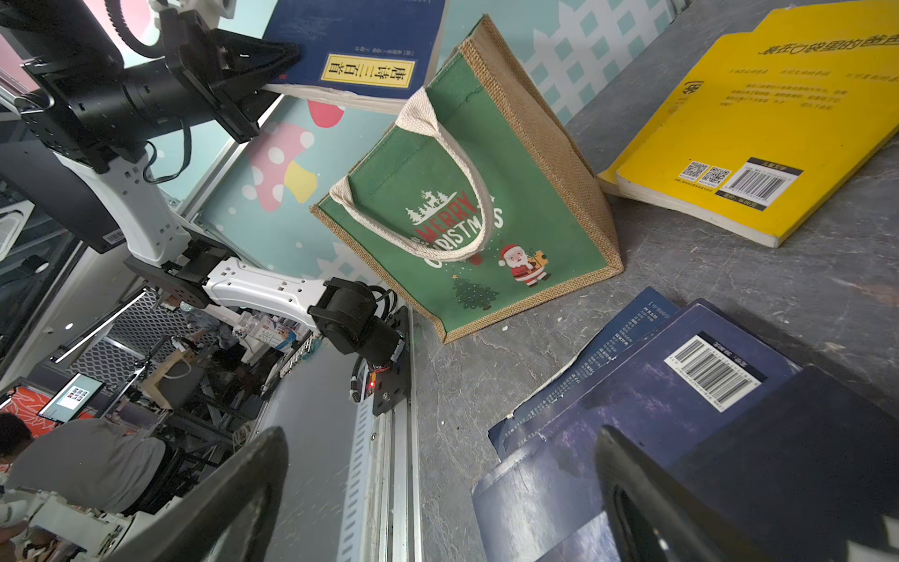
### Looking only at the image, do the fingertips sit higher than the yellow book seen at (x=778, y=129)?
no

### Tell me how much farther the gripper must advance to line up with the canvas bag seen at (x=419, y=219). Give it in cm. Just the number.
26.8

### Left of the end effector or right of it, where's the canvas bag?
left

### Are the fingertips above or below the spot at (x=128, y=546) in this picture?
above

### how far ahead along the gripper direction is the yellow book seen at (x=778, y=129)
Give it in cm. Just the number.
21.5

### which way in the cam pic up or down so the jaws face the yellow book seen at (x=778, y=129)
up

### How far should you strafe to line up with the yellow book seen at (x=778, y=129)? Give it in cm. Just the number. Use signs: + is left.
-27.1

